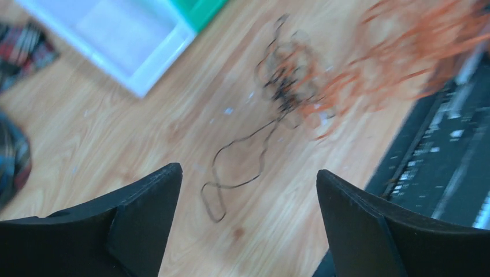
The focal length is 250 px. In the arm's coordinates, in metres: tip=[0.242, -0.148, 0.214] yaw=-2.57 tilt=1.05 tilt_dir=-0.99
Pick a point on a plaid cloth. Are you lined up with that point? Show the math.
Plaid cloth: pixel (28, 53)
Going straight down, the gripper lands at: (250, 179)
Error right in the image ≈ -0.328 m
Error up in the image ≈ 0.173 m
Image right, in the arm's axes = (cos(yaw), sin(yaw)) = (cos(-2.57), sin(-2.57)) = (-0.841, -0.541)
Image up, in the arm's axes = (-sin(yaw), cos(yaw)) = (0.541, -0.841)
Move = error right × image right + error up × image up = -0.328 × (-0.841, -0.541) + 0.173 × (0.541, -0.841) = (0.369, 0.032) m
New position = tip + move = (0.242, -0.148) + (0.369, 0.032) = (0.611, -0.116) m
Distance to move = √(0.369² + 0.032²) = 0.370 m
Lined up (within 0.02 m)? 0.370 ≥ 0.02, so no
